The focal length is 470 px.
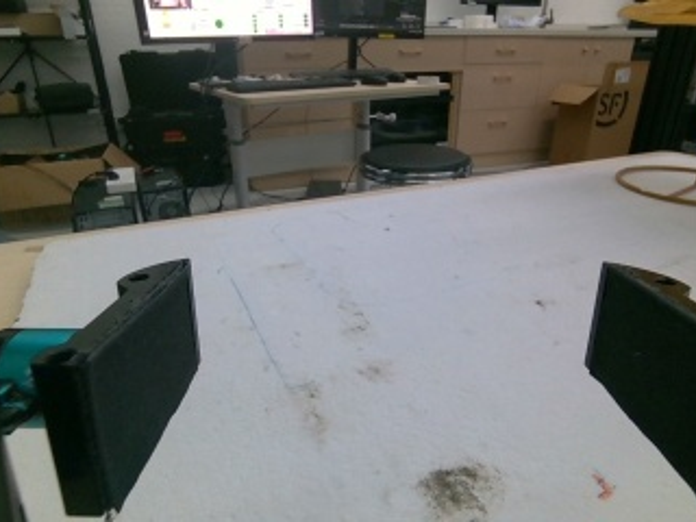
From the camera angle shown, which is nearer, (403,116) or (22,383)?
(22,383)

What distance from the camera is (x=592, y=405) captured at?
215 mm

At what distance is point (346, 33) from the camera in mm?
1825

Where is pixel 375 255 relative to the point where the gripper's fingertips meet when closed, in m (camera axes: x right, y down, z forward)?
(0.012, -0.012, 0.253)

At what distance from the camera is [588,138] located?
271.7cm

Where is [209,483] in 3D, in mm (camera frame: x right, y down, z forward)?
(-53, 85, 178)

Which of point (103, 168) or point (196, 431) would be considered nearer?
point (196, 431)

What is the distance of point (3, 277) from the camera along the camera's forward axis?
37.4cm

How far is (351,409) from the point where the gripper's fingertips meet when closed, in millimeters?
118

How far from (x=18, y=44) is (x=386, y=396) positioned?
310.6cm

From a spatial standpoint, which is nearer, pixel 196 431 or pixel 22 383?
pixel 22 383

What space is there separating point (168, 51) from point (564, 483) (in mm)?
2928

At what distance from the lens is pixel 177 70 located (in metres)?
2.55

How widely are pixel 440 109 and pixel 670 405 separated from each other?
297.1cm

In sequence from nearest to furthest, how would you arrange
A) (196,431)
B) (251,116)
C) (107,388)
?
(107,388)
(196,431)
(251,116)

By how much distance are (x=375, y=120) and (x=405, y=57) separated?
375 mm

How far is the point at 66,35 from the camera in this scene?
2.35 meters

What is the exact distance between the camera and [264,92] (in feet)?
4.97

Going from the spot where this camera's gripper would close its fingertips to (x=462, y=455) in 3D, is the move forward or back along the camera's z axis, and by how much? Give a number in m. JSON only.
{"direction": "forward", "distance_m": 0.077}

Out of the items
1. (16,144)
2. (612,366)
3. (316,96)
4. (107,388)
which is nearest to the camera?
(107,388)

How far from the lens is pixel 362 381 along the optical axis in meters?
0.23

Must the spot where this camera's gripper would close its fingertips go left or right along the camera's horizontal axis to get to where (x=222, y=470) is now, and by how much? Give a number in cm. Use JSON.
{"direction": "left", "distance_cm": 5.8}

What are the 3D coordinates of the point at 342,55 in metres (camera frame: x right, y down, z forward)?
(-0.029, -1.074, 2.462)

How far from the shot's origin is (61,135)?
264.3 centimetres

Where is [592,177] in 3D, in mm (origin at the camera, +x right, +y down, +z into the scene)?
(295, -101, 568)

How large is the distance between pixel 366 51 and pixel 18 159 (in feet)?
5.96

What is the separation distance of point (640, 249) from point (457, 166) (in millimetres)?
878
